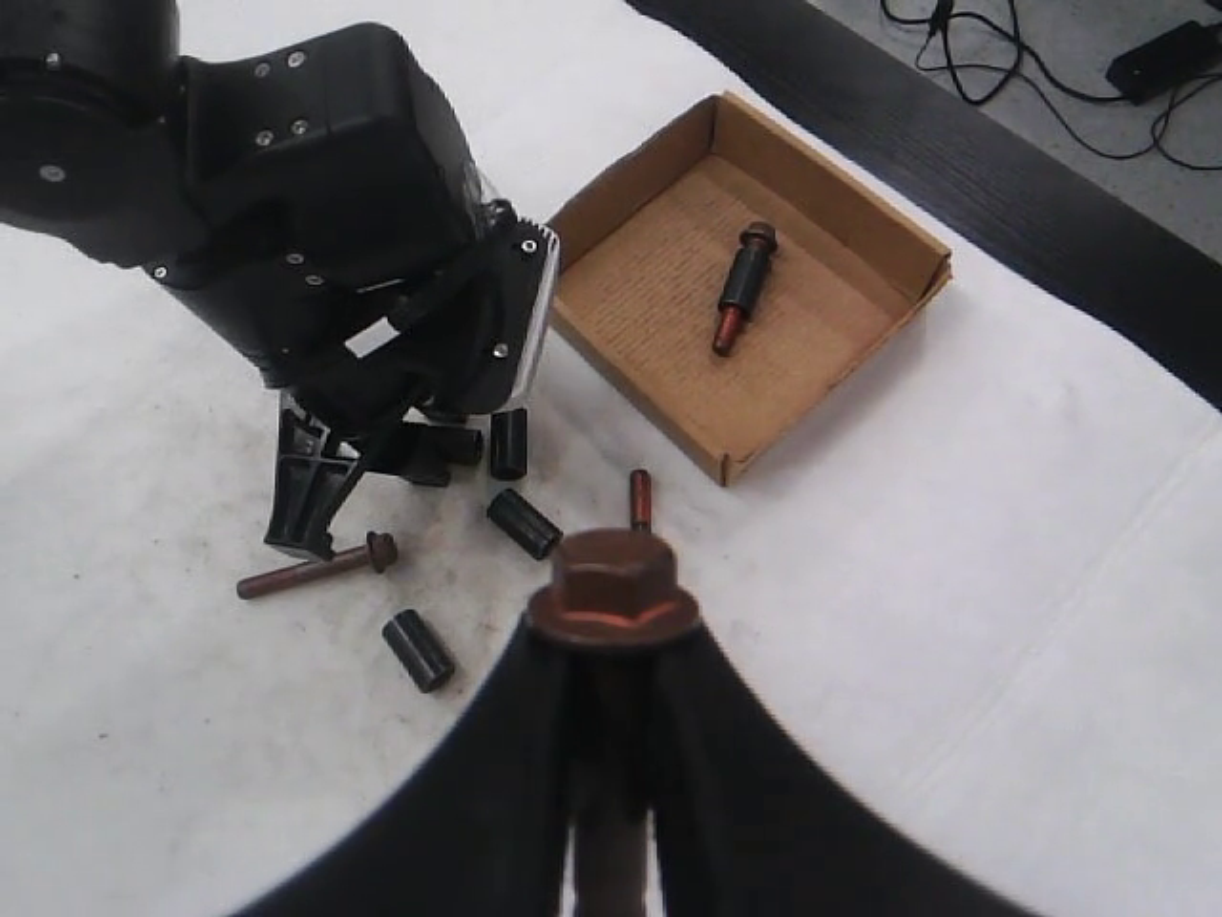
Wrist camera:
> Would the lens need a longer focus distance for the rusty brown hex-head bolt at pixel (613, 597) than for the copper hex-head bolt at pixel (753, 262)?
A. no B. yes
A. no
> If the only one of the rusty brown hex-head bolt at pixel (613, 597) and the copper hex-head bolt at pixel (753, 262) left unmoved is the one nearest the lens, is the rusty brown hex-head bolt at pixel (613, 597) left unmoved?
A. yes B. no
A. yes
> If the photo were flipped upside down, which of the copper hex-head bolt at pixel (753, 262) or the rusty brown hex-head bolt at pixel (613, 597) would end up nearer the bottom edge?
A. the copper hex-head bolt B. the rusty brown hex-head bolt
A. the copper hex-head bolt
